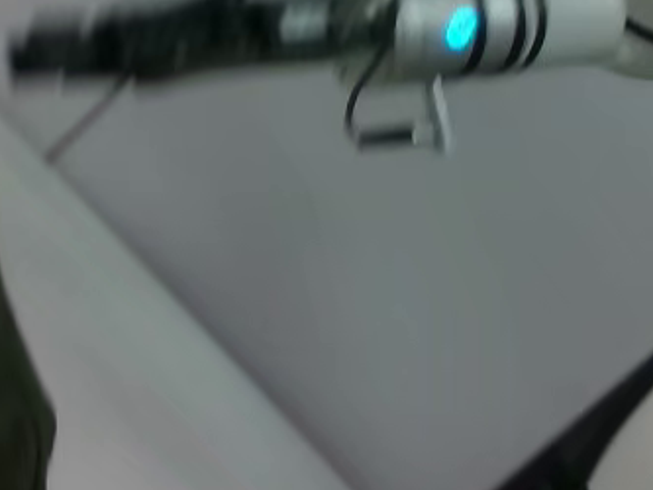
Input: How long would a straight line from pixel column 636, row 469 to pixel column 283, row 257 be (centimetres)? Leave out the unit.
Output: 189.9
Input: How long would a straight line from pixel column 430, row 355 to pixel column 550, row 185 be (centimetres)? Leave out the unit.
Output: 14.2
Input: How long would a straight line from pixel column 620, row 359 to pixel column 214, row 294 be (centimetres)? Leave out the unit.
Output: 27.9
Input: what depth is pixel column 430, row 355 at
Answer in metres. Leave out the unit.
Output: 0.835
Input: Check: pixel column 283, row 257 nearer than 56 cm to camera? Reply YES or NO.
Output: NO
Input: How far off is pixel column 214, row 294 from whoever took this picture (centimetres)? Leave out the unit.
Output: 84.8
